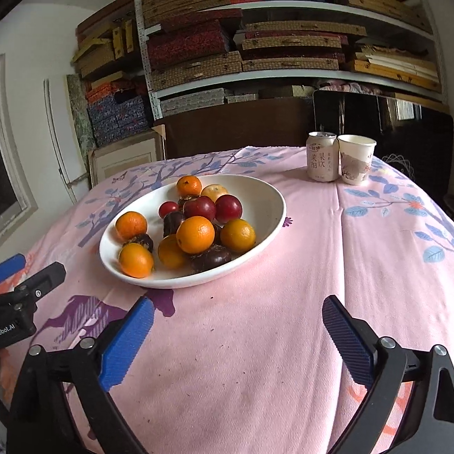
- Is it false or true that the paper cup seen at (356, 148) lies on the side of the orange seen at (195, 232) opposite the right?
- False
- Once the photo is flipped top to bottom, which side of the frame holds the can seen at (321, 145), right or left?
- Right
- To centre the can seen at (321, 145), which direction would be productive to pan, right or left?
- Right
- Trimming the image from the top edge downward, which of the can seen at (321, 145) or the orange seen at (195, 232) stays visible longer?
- The orange
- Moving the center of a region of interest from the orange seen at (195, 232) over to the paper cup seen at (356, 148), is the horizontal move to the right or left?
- Right
